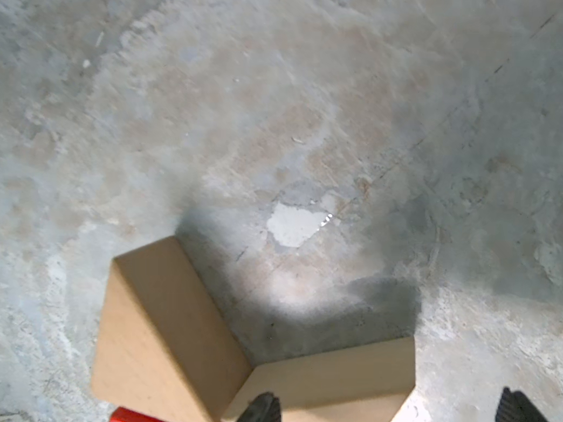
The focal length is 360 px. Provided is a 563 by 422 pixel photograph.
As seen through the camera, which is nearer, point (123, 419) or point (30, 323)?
point (123, 419)

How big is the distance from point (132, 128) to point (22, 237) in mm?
55

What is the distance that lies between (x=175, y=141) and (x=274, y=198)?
3.6cm

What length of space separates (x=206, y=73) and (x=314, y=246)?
6.1 cm

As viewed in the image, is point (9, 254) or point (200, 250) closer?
point (200, 250)

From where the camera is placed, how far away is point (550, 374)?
0.104 meters

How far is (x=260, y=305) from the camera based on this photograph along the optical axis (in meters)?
0.132

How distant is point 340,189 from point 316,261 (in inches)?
0.96

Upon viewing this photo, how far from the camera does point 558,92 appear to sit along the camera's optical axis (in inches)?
3.78

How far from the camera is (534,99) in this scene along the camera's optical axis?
98 millimetres

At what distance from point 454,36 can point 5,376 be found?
19.3 cm

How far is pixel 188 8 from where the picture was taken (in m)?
0.128

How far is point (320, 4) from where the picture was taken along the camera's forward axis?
115 millimetres

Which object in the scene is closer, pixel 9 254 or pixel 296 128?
pixel 296 128

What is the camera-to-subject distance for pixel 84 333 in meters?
0.152

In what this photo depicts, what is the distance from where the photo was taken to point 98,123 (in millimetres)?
141

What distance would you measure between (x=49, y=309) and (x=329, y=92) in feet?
0.402

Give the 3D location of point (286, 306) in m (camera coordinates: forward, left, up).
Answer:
(0.130, -0.003, -0.031)

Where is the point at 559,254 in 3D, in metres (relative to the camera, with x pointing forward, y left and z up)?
(0.100, -0.090, -0.013)

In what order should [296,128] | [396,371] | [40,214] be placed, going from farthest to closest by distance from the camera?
[40,214] → [296,128] → [396,371]

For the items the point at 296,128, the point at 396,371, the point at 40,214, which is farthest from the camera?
the point at 40,214

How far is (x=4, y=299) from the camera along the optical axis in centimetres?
15.9

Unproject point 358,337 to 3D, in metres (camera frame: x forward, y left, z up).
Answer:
(0.123, -0.027, -0.041)
